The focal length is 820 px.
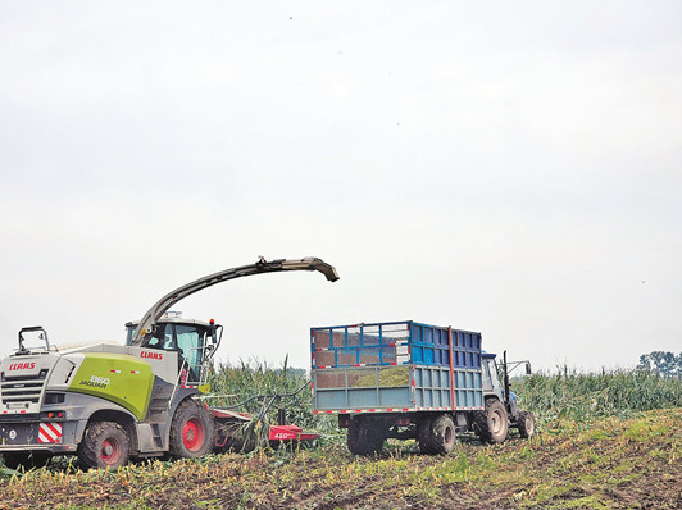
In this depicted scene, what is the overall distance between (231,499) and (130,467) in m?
4.14

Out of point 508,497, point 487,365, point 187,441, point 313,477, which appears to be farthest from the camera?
point 487,365

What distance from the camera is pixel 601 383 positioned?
35.7 meters

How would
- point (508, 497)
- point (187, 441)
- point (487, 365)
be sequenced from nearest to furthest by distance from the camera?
point (508, 497)
point (187, 441)
point (487, 365)

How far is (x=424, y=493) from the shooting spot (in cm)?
1145

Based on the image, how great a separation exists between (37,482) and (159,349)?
412cm

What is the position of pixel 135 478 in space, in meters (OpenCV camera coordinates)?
(-3.50, 3.81, 13.87)

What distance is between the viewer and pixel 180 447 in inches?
639

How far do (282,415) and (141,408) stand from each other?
154 inches

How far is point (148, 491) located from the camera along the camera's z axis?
12248mm

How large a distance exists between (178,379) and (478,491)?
7208mm

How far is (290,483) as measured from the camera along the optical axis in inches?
506

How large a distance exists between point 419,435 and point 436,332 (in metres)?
2.21

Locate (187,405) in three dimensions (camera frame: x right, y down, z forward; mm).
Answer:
(-3138, 3089, 16722)

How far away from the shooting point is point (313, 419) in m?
21.3

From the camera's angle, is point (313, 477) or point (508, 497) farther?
point (313, 477)

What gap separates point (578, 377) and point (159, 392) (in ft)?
77.4

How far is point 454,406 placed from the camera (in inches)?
711

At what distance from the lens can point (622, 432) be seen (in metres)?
22.0

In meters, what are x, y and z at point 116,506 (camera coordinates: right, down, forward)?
(-2.96, 3.31, 10.70)

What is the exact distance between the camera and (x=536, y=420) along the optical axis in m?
25.9

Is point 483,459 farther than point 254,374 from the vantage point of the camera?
No
